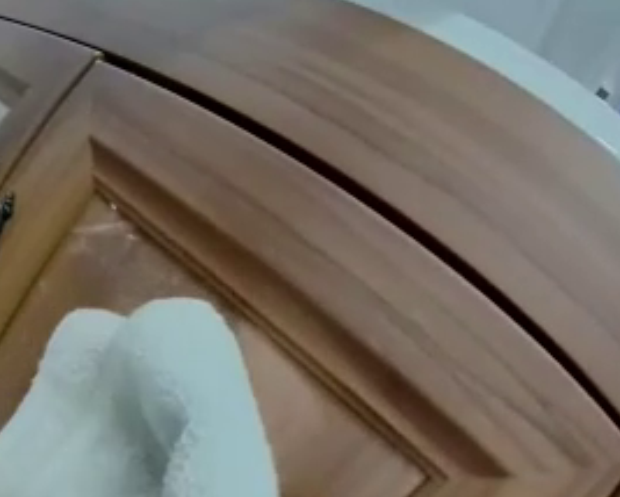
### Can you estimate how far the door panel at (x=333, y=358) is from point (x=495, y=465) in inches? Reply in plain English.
roughly 2.4 inches

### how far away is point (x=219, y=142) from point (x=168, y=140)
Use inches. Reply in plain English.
That's roughly 0.9 inches.

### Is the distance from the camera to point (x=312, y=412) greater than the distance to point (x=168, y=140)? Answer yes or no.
No.

